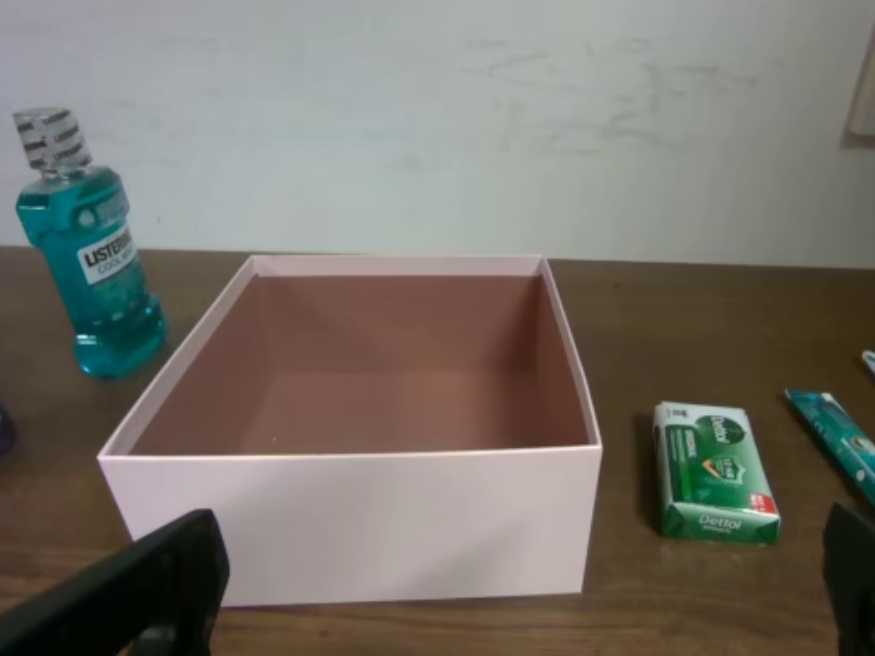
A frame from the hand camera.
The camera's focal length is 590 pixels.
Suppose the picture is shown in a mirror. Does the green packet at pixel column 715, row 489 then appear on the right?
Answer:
No.
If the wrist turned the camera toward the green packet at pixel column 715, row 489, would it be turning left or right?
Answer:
Right.
